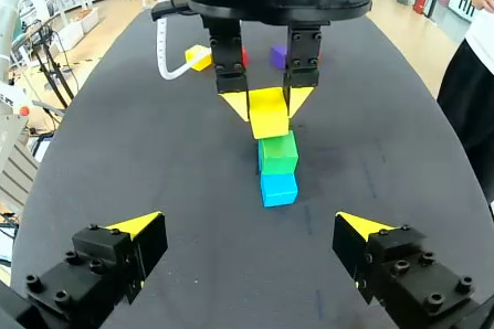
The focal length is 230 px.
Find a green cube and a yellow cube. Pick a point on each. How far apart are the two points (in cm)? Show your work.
Green cube: pixel (276, 152), depth ≈ 20.2 cm
Yellow cube: pixel (269, 119), depth ≈ 19.4 cm
Difference across the image ≈ 2.9 cm
Depth difference = 20.2 - 19.4 = 0.8 cm
Straight-line distance = sqrt(difference across the image^2 + depth difference^2) = sqrt(2.9^2 + 0.8^2) = 3.0 cm
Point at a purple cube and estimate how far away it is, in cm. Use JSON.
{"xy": [279, 51], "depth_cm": 36.1}
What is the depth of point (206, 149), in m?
0.272
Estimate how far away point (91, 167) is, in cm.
24.9
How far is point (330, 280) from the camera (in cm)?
17.9
